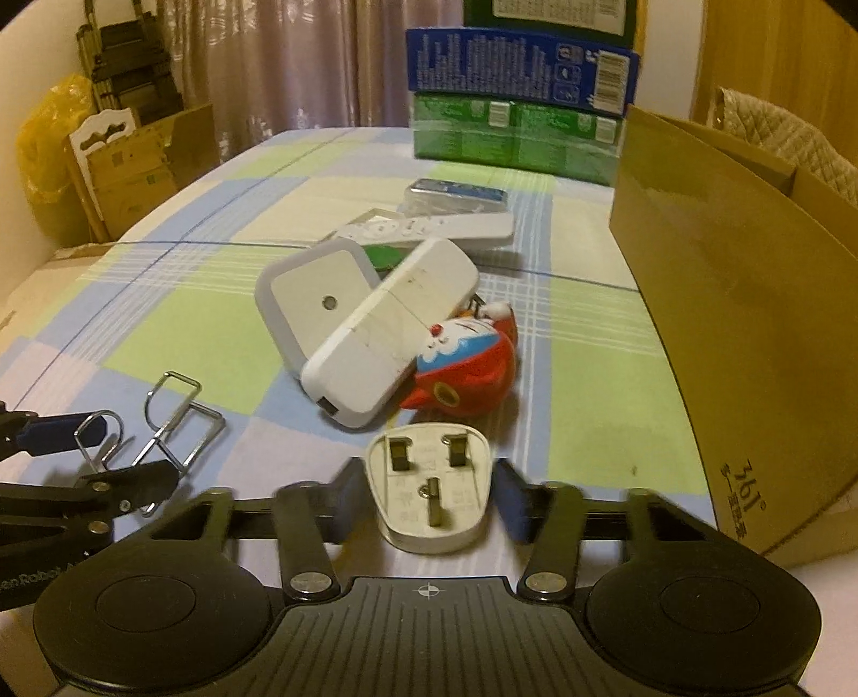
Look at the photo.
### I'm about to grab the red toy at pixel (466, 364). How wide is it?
Approximately 4.0 centimeters.

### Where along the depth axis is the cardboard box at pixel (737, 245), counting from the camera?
Approximately 13.8 centimeters.

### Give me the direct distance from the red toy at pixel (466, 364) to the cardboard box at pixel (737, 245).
Approximately 14.1 centimeters.

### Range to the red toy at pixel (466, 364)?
Approximately 16.1 centimeters.

